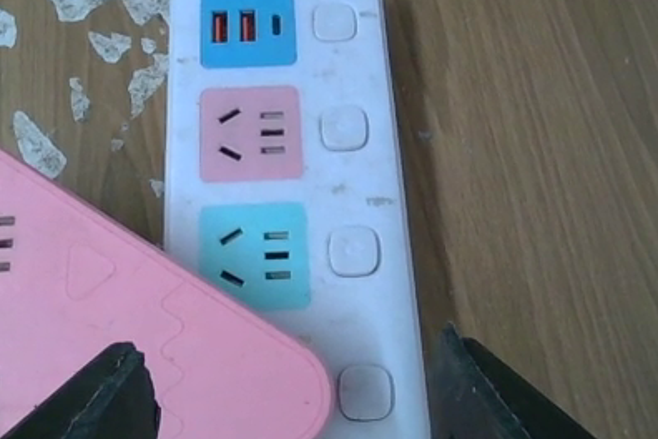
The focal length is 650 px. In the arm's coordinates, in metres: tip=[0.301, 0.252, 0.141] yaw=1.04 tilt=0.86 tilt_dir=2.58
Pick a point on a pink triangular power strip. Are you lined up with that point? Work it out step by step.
Pink triangular power strip: at (14, 280)
Spot straight below the gripper: (287, 398)
Offset right in the picture ≈ -0.072 m
Offset up in the picture ≈ 0.030 m
Picture right, in the arm's axes = (cos(yaw), sin(yaw)) = (cos(1.04), sin(1.04)) = (0.506, 0.862)
Picture up, in the arm's axes = (-sin(yaw), cos(yaw)) = (-0.862, 0.506)
Move = offset right × picture right + offset up × picture up = -0.072 × (0.506, 0.862) + 0.030 × (-0.862, 0.506) = (-0.062, -0.047) m
New position = tip + move = (0.301, 0.252) + (-0.062, -0.047) = (0.239, 0.205) m
Distance to move = √((-0.062)² + (-0.047)²) = 0.078 m
Lined up (within 0.02 m)? 0.078 ≥ 0.02, so no
